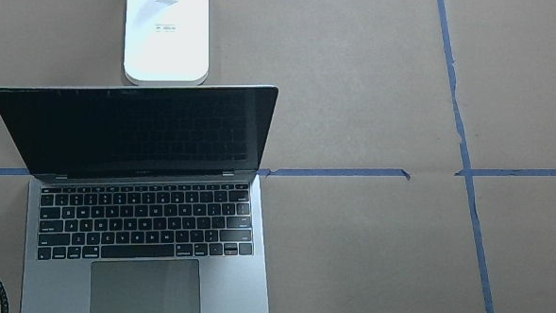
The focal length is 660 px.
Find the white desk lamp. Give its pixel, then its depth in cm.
(166, 21), 96.1 cm
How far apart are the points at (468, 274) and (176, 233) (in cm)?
38.1
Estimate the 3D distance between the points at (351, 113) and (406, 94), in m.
0.087
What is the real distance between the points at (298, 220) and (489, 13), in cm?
45.5
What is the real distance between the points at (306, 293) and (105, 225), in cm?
27.3
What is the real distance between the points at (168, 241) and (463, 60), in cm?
51.9
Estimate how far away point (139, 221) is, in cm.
85.9
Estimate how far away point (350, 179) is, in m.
0.896
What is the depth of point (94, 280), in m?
0.834
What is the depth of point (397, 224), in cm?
87.3
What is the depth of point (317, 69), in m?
0.962
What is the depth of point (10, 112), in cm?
92.5
